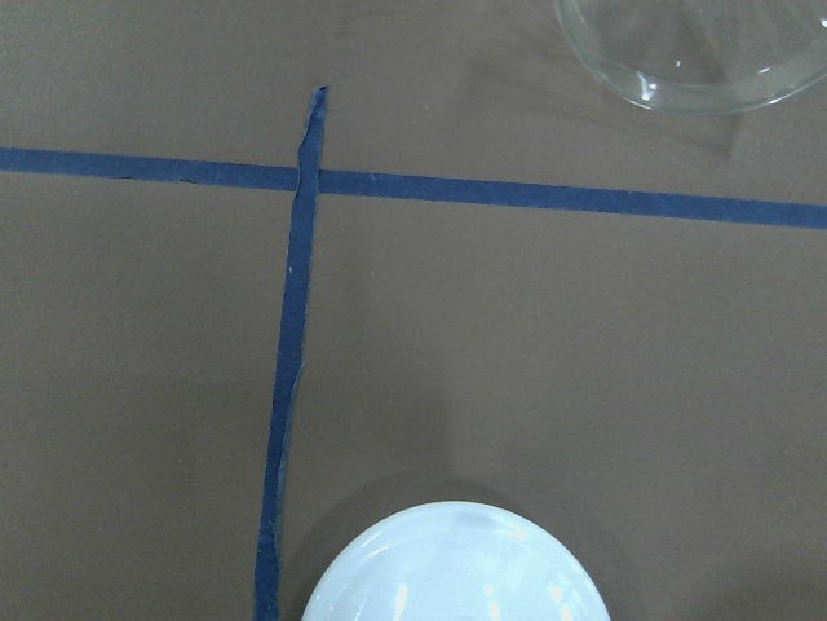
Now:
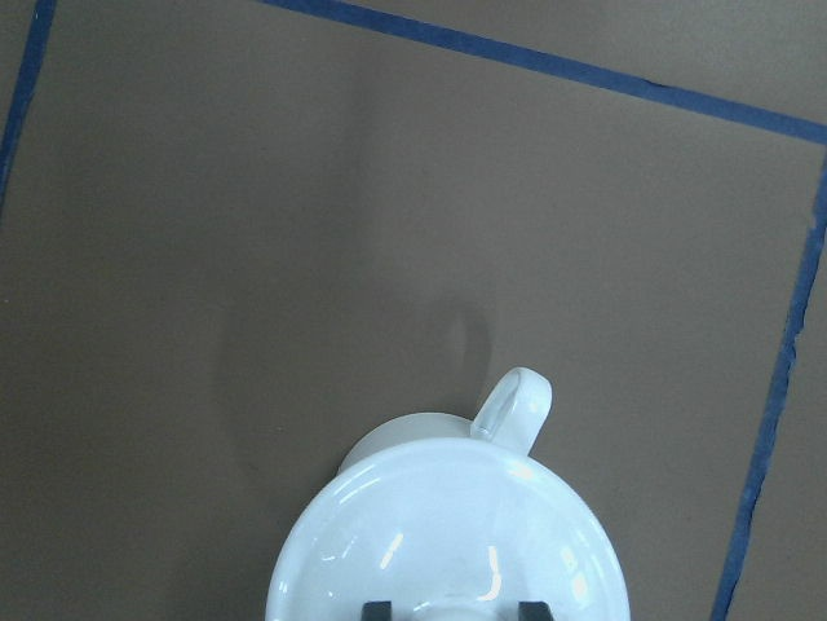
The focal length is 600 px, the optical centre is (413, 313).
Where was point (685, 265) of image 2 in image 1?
out of view
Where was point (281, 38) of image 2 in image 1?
[601, 250]
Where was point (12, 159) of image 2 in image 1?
[290, 463]
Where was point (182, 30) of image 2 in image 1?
[480, 261]
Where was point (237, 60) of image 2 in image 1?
[553, 286]
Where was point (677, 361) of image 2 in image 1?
out of view
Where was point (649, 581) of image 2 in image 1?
out of view
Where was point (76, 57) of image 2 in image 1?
[354, 316]
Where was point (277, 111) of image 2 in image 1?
[616, 341]
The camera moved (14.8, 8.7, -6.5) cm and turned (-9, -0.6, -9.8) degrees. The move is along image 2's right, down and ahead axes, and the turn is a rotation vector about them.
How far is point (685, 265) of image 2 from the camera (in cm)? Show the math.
In image 1: out of view, so can't triangulate
Depth ~ 30.1 cm
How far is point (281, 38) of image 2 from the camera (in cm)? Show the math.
In image 1: (601, 250)
Lens distortion: small
Without the rotation = (601, 250) rotated by (9, 0.6, 9.8) degrees = (629, 187)
Disparity in x = 629 - 281 = 348 px
Pixels from centre = 629 - 413 = 216 px
Depth = (focal length * move right - pixels from centre * move ahead) / disparity = (600 * 14.8 - 216 * (-6.5)) / 348 = (8880 - (-1404)) / 348 = 10284 / 348 = 29.6 cm
